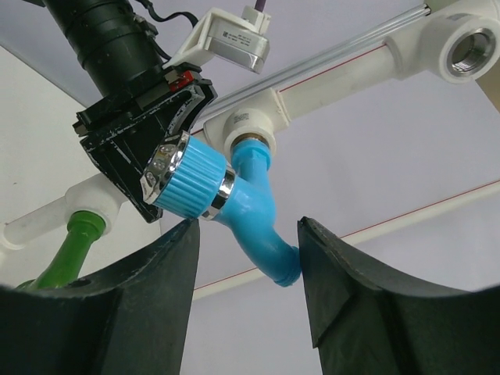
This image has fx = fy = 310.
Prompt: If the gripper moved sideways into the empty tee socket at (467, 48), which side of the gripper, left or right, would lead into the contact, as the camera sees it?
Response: Right

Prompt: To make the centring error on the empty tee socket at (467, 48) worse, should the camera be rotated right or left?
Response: Left

